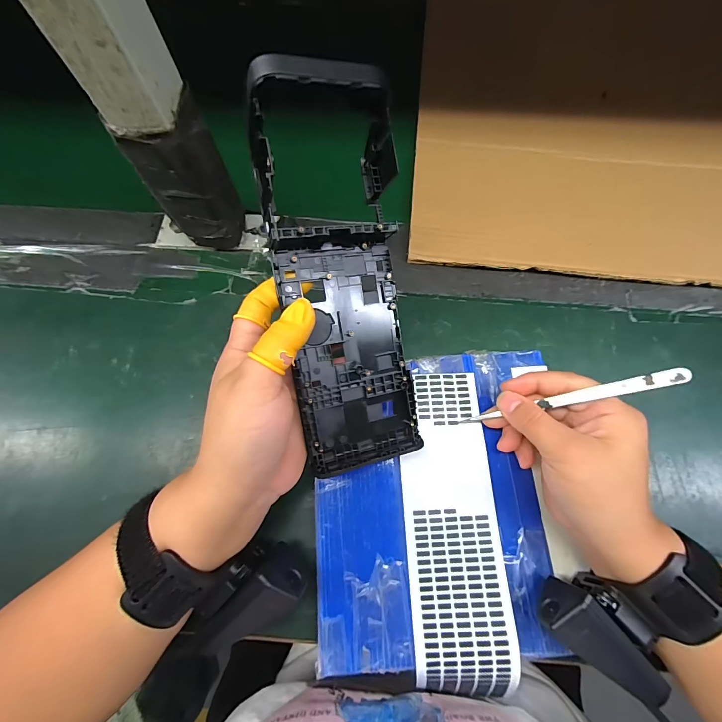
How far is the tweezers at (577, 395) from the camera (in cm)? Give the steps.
Edges: (462, 420), (692, 375)
Physical span across the line of sight ≈ 15.5 cm
Span in the image = √((692 - 462)² + (420 - 375)²) = 234 px
Focal length ≈ 340 px
Depth = focal length · physical span / span in the image = 340 · 15.5 / 234 = 22.5 cm
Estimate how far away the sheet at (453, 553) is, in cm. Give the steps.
Edges: (445, 374), (469, 696)
Physical span across the line of sight ≈ 23.0 cm
Span in the image = √((469 - 445)² + (696 - 374)²) = 323 px
Depth = focal length · physical span / span in the image = 340 · 23.0 / 323 = 24.2 cm
